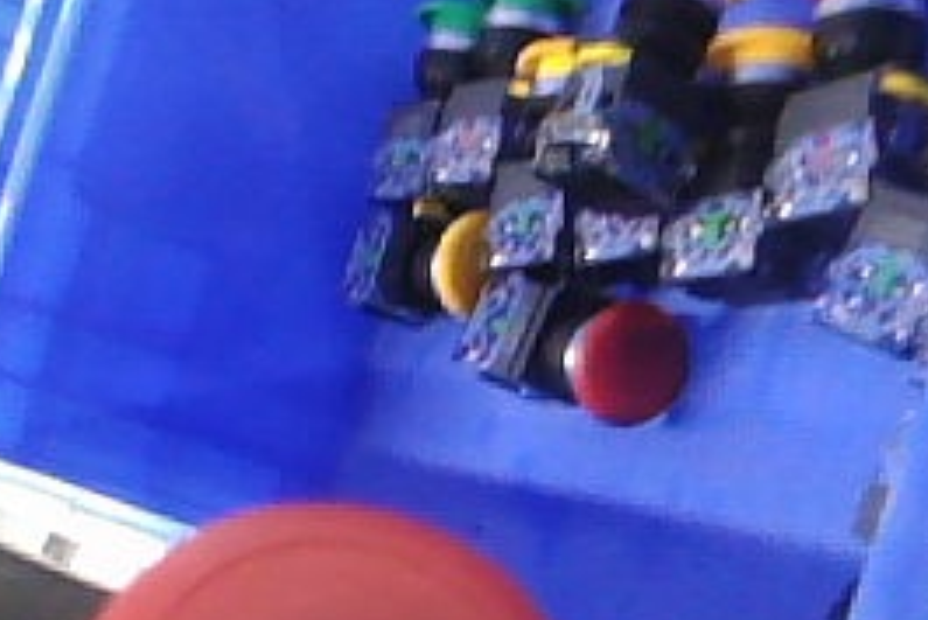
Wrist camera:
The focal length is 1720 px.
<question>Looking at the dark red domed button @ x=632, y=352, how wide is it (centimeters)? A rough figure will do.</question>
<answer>Roughly 4 cm</answer>
